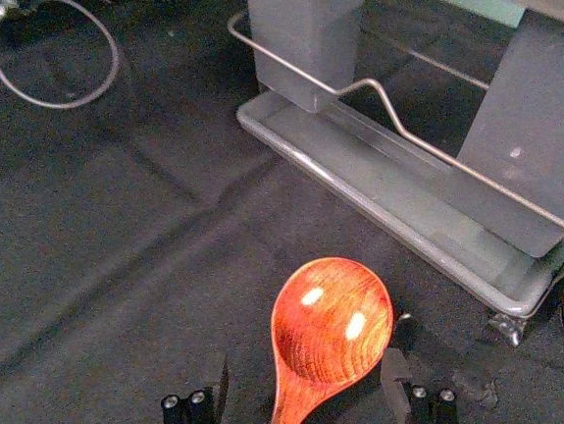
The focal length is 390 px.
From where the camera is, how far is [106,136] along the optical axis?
0.304m

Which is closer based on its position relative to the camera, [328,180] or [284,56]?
[284,56]

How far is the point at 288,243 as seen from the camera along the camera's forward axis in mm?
245

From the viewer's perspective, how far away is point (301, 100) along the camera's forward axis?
0.253m

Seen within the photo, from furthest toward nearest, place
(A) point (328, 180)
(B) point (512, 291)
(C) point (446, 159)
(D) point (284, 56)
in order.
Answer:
(A) point (328, 180)
(D) point (284, 56)
(B) point (512, 291)
(C) point (446, 159)

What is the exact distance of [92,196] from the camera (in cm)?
27.1

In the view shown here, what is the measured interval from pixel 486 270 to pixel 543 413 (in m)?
0.075

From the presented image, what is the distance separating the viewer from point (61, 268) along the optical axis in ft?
0.788

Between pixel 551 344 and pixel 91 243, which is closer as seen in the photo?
pixel 551 344

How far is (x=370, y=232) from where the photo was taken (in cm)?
24.8

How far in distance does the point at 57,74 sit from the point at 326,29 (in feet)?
0.891

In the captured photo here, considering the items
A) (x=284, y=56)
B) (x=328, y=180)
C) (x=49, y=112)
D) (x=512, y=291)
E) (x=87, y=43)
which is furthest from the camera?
(x=87, y=43)

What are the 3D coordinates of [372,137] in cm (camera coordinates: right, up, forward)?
(6.6, 5.4, 28.5)

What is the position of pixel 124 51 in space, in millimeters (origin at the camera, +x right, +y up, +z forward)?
(-150, 153, 367)

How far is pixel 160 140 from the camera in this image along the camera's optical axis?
0.299 meters

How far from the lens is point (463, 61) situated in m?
0.362

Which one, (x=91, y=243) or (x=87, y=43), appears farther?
(x=87, y=43)

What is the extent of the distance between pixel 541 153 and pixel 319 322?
0.128 m

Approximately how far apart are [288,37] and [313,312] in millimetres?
156

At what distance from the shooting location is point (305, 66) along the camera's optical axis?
0.747ft

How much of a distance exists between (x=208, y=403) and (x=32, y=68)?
36.9 cm

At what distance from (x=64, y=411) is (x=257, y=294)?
116 mm

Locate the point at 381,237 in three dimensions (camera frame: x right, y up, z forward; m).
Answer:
(0.063, -0.016, 0.245)
